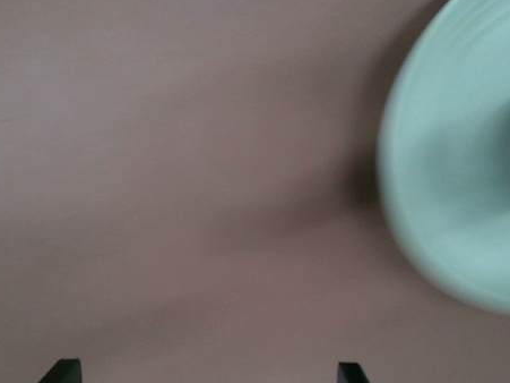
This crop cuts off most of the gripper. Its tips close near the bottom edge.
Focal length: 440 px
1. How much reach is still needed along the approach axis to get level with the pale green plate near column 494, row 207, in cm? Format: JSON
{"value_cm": 12.9}
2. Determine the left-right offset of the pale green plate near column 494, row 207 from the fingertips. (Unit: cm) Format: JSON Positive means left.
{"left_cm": -17.9}
